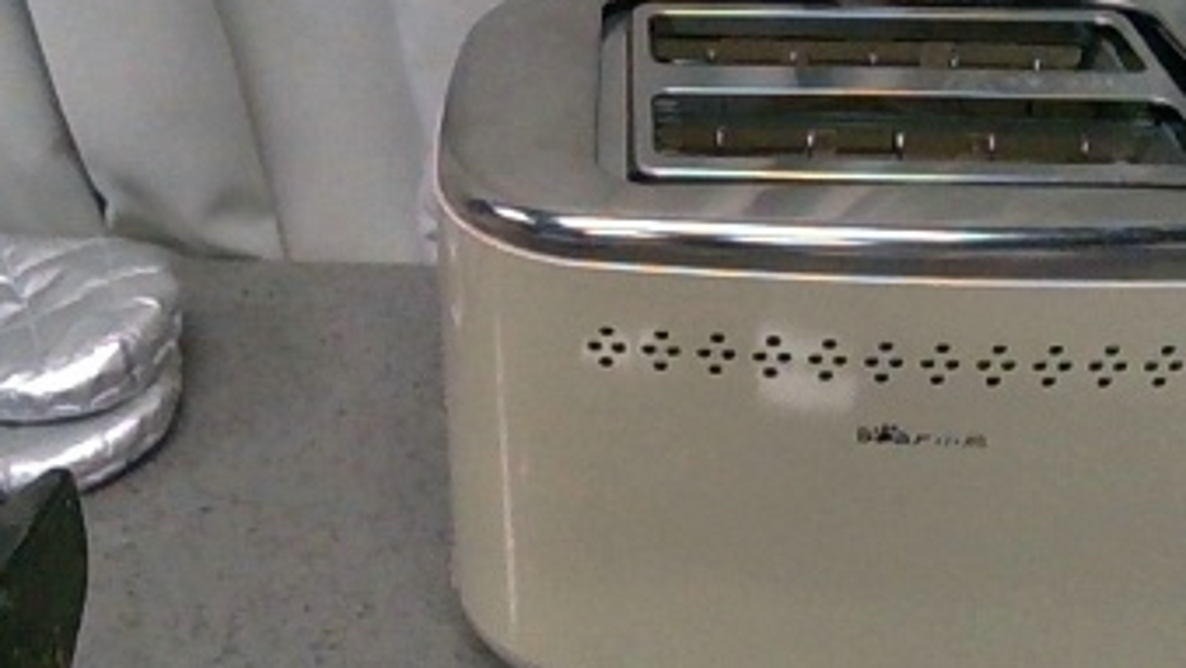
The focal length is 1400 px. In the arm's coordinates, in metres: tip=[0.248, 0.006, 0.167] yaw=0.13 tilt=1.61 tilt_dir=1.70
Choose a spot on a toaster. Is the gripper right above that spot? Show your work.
Toaster: pixel (935, 456)
Going straight down, the gripper lands: below the picture
Offset right in the picture ≈ 0.090 m
Offset up in the picture ≈ 0.197 m
Picture right, in the arm's axes = (cos(yaw), sin(yaw)) = (cos(0.13), sin(0.13)) = (0.992, 0.130)
Picture up, in the arm's axes = (-sin(yaw), cos(yaw)) = (-0.130, 0.992)
Move = offset right × picture right + offset up × picture up = 0.090 × (0.992, 0.130) + 0.197 × (-0.130, 0.992) = (0.064, 0.207) m
Target = tip + move = (0.248, 0.006) + (0.064, 0.207) = (0.312, 0.213) m
Length of the move = √(0.064² + 0.207²) = 0.217 m
Lined up (within 0.02 m)? 0.217 ≥ 0.02, so no
